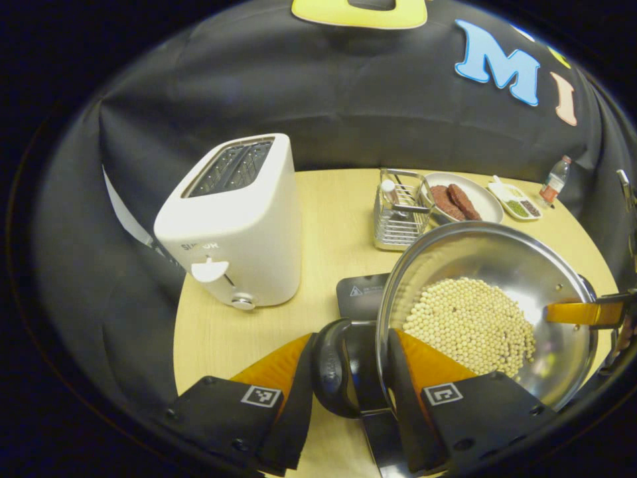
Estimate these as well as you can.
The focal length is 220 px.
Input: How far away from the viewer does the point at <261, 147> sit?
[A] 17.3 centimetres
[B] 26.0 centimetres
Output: [B]
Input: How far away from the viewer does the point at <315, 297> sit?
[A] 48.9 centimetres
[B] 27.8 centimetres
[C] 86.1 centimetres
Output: [B]
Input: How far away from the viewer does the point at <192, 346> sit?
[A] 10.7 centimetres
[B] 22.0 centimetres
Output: [B]
